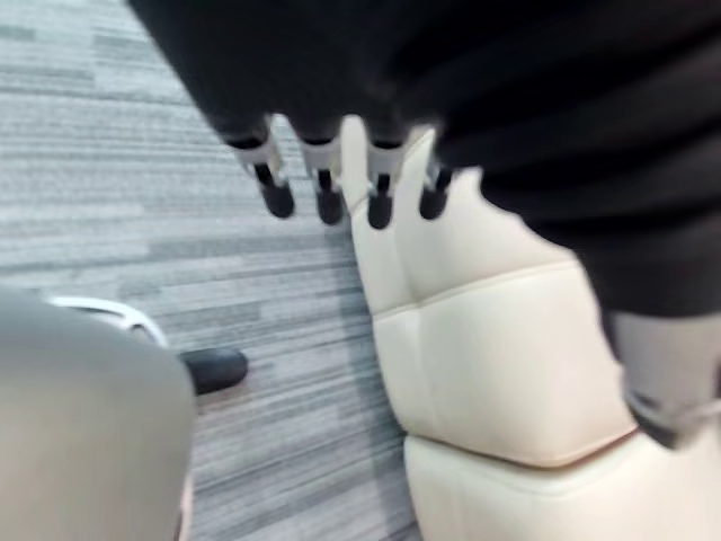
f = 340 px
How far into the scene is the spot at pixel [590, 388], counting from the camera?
351mm
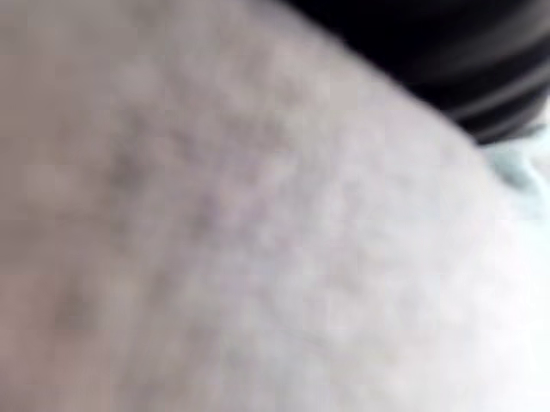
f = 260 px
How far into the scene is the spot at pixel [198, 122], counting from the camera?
61mm
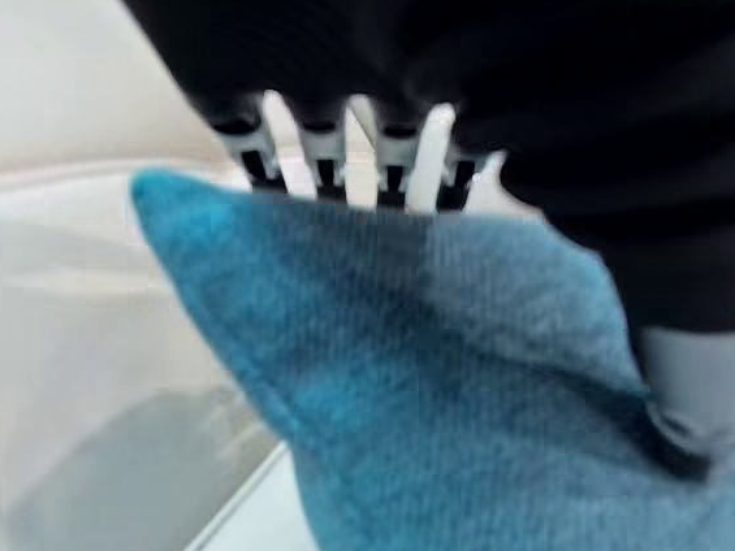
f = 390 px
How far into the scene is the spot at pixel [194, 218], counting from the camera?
108mm
